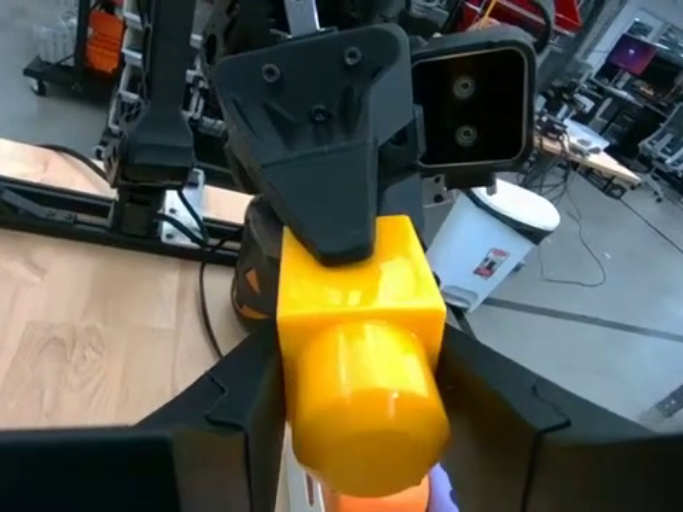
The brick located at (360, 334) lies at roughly 9cm from the camera.
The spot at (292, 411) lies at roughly 9cm from the camera.
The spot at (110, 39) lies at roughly 228cm from the camera.
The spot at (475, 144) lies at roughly 19cm from the camera.
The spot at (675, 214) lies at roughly 541cm from the camera.
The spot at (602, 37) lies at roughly 491cm from the camera.
